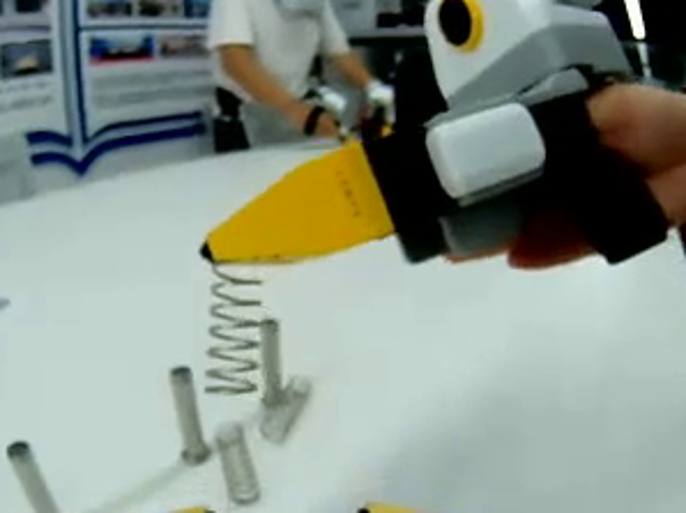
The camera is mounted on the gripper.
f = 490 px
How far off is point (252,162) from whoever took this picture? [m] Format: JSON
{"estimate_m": 1.229}
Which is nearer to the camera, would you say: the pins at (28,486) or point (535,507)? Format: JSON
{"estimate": "pins at (28,486)"}
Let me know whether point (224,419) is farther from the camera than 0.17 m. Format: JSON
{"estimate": true}
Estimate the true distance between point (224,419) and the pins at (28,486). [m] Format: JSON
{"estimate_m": 0.133}
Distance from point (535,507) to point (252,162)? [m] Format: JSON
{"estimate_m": 1.132}
